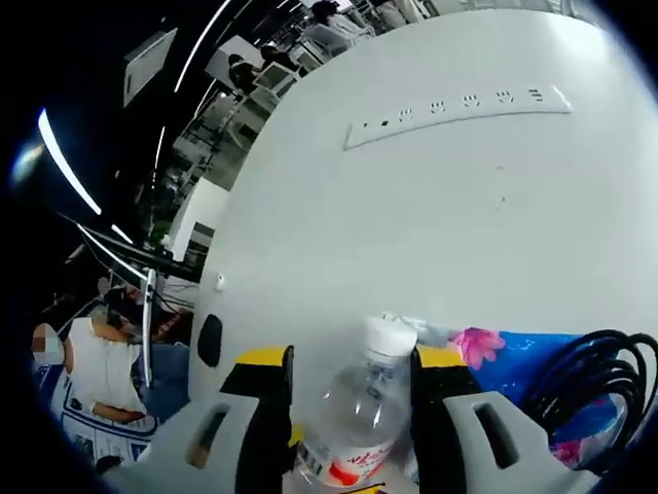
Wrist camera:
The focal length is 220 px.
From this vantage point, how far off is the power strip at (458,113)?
Along the camera's viewing axis, the power strip at (458,113) is 17.5 cm out.
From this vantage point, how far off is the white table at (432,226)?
Along the camera's viewing axis, the white table at (432,226) is 16.1 cm out.
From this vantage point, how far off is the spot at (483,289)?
Along the camera's viewing axis, the spot at (483,289) is 12.2 cm out.
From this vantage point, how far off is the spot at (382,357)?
Along the camera's viewing axis, the spot at (382,357) is 10.1 cm out.
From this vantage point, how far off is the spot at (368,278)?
Along the camera's viewing axis, the spot at (368,278) is 18.2 cm out.
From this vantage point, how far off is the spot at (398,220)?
Along the camera's viewing axis, the spot at (398,220) is 18.2 cm out.
